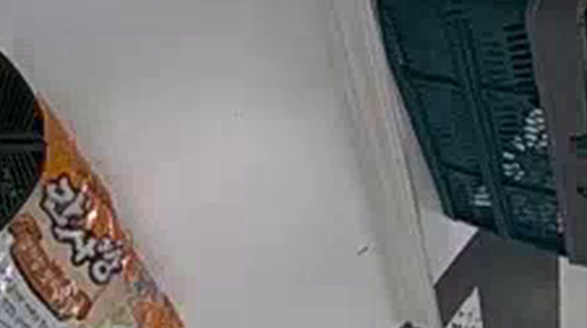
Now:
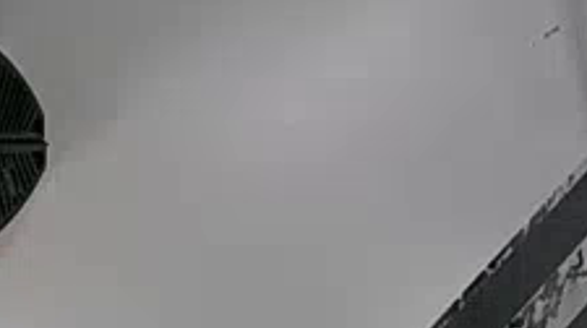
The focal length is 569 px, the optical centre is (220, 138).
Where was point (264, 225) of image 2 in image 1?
out of view
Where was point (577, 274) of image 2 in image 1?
out of view
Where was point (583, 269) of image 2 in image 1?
out of view
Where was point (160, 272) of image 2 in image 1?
out of view
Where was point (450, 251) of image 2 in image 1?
out of view
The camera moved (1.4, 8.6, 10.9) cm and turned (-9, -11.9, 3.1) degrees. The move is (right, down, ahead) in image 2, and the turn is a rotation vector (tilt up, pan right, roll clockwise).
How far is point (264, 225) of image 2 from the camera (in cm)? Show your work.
In image 1: out of view, so can't triangulate
Depth by eye ≈ 30.9 cm
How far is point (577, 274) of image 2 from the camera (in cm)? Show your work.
In image 1: out of view, so can't triangulate
Depth by eye ≈ 225.6 cm
